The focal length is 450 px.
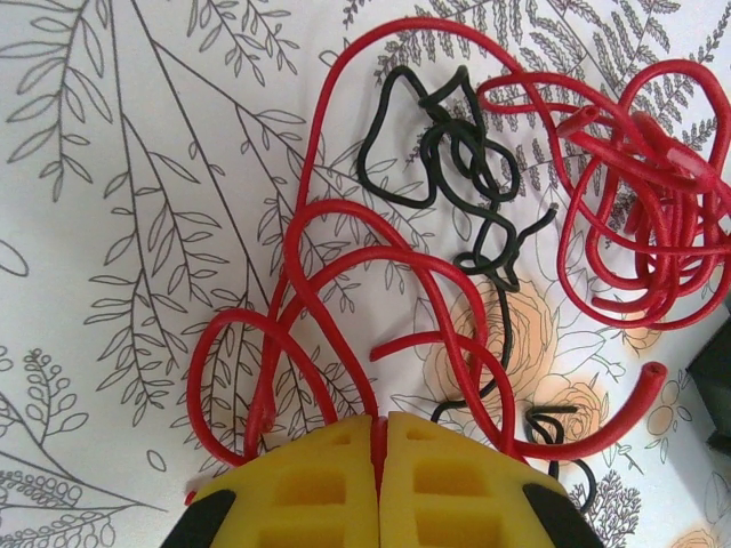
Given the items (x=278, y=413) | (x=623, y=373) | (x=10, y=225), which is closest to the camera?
(x=10, y=225)

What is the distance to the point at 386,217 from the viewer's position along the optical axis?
9.9 centimetres

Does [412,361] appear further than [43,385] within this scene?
Yes

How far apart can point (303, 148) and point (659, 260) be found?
88 mm

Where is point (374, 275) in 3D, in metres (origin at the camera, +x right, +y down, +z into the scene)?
(0.001, 0.000, 0.101)

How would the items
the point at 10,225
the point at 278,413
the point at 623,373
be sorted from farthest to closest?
the point at 623,373 > the point at 278,413 > the point at 10,225

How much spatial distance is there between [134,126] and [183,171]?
1.1cm

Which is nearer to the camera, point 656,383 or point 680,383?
point 656,383

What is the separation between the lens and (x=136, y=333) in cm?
8.4

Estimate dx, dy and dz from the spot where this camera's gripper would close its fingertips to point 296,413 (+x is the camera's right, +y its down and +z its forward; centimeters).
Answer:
(-1.8, -0.3, 0.6)

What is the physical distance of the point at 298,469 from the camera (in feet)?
0.235

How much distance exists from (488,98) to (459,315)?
0.172 ft

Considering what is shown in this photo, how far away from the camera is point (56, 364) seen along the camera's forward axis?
3.15 inches

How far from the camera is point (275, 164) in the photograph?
0.088m

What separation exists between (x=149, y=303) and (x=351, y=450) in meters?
0.047

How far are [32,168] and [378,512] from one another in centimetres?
7.7

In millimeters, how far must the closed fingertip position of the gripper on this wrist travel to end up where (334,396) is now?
15

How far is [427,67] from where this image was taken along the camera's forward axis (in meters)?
0.096

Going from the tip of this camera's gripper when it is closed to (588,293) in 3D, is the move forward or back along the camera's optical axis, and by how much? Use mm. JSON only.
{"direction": "forward", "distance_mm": 34}

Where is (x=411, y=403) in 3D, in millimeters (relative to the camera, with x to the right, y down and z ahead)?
(11, 32, 111)

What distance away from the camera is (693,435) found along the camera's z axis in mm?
161

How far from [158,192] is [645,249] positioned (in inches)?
4.32

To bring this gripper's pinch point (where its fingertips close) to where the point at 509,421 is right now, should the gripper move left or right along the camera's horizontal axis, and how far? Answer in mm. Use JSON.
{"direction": "right", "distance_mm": 31}

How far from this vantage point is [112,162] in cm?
7.8

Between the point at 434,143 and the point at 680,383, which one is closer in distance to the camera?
the point at 434,143

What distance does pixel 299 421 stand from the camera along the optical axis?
0.100 metres

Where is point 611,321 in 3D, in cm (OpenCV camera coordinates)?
(7.0, 1.4, 12.8)
